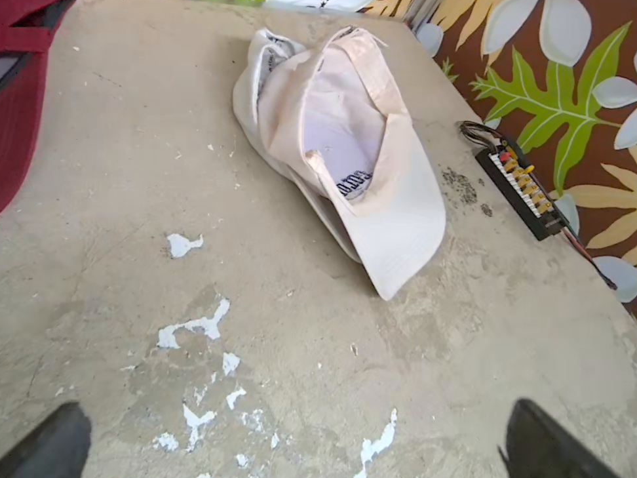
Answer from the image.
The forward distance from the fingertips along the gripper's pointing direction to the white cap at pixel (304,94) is 12 inches.
